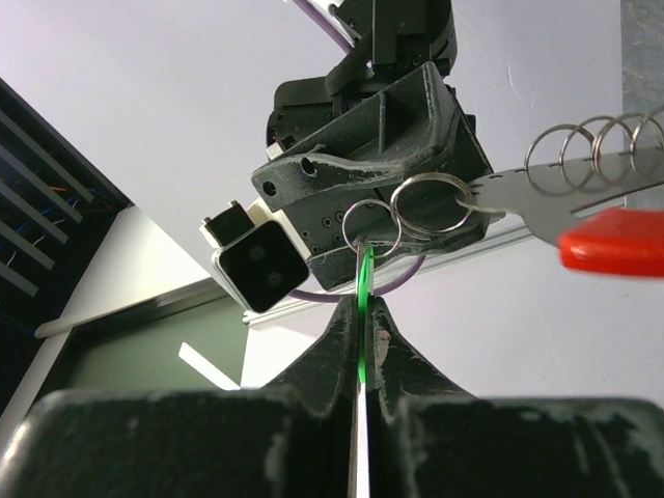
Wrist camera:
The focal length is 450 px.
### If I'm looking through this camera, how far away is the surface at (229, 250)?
25.0 cm

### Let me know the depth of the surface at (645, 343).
71.5 cm

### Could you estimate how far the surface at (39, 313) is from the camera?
244.6 cm

